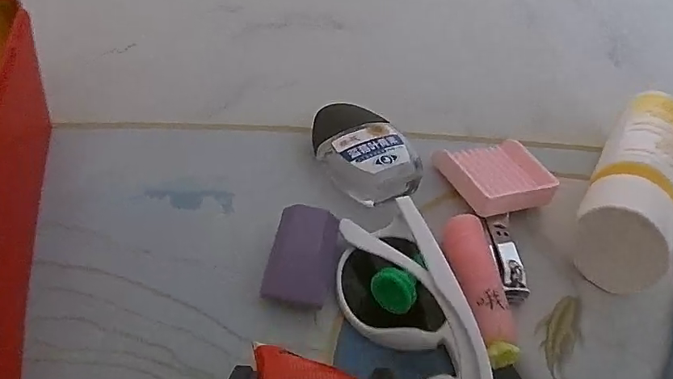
Question: After turning this image 90 degrees to the right, is the pink ribbed tray @ (x=497, y=176) in the bottom or top half?
Answer: bottom

Question: If I flick the pink ribbed tray @ (x=497, y=176) sideways toward whichever left-or-right border of the image is closest, does it go right or left?
Answer: right

Question: After turning the printed photo 180 degrees, which side of the purple block @ (x=296, y=254) is the nail clipper @ (x=509, y=261) on, left or right?
Answer: left

Question: Someone meant to say 'the right one' of the dark cap @ (x=348, y=123) and the nail clipper @ (x=509, y=261), as the camera sees them, but said 'the left one' by mistake. Which did they intend, the nail clipper @ (x=509, y=261) or the dark cap @ (x=348, y=123)?
Answer: the nail clipper

Question: If this image were a map with north pointing up, which of the nail clipper @ (x=509, y=261) or the dark cap @ (x=348, y=123) would lie further north?
Answer: the dark cap

